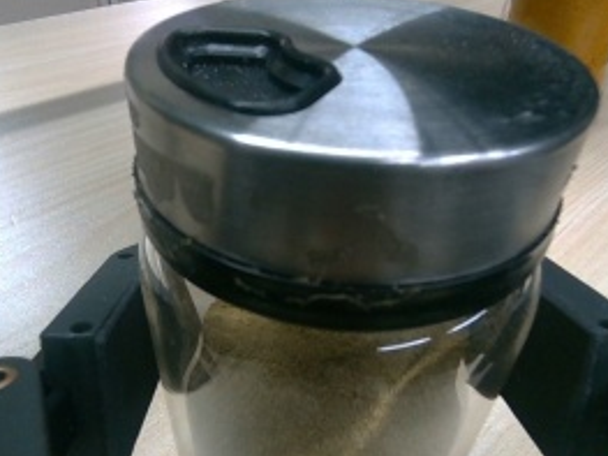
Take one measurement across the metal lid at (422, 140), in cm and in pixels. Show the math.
True size ≈ 5.2 cm
Endpoints: (137, 140), (579, 140)
Size in the image = 579 - 137 = 442 px
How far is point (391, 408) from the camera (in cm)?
7.1
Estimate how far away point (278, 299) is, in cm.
6.2
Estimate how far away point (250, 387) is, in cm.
7.1
